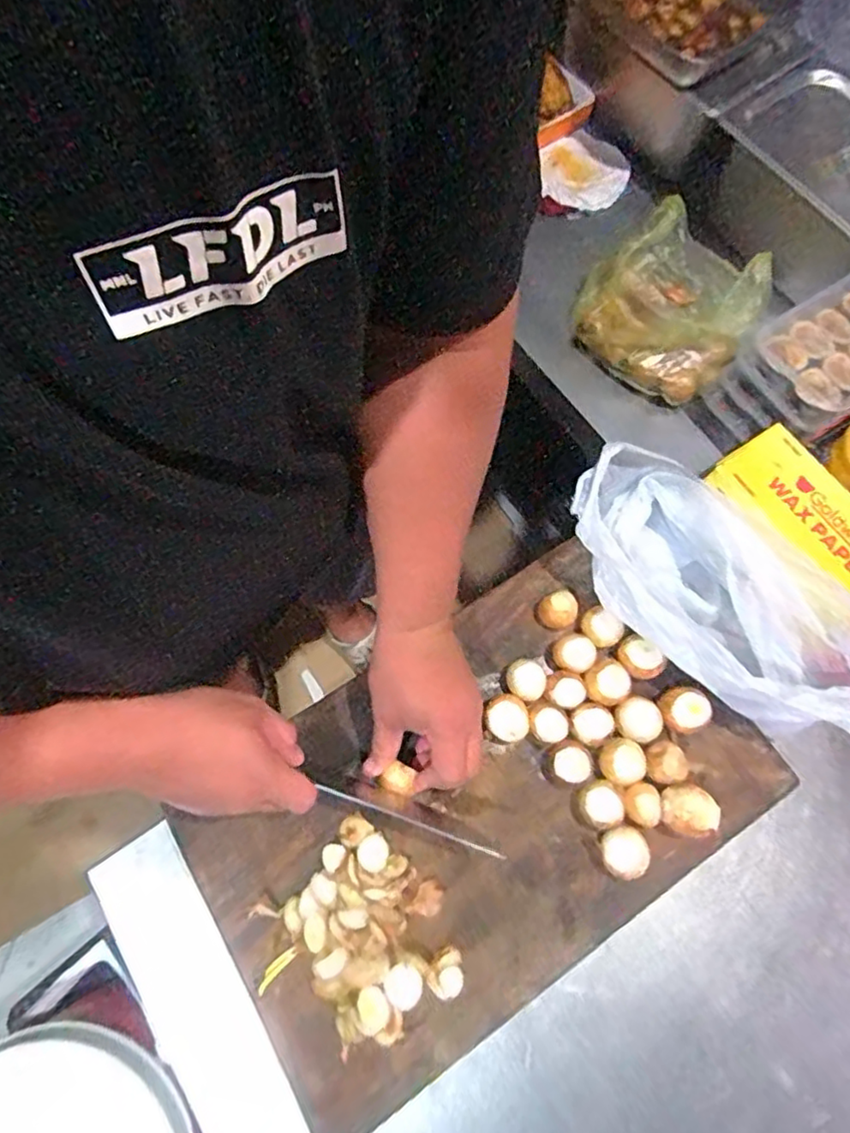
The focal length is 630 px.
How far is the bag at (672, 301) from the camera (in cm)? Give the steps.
Endpoints: (762, 253), (661, 405)
Real size ≈ 22.1 cm
Size in the image = √((762 - 661)² + (405 - 253)²) = 182 px
Depth = focal length · real size / size in the image = 630 · 22.1 / 182 = 76.5 cm
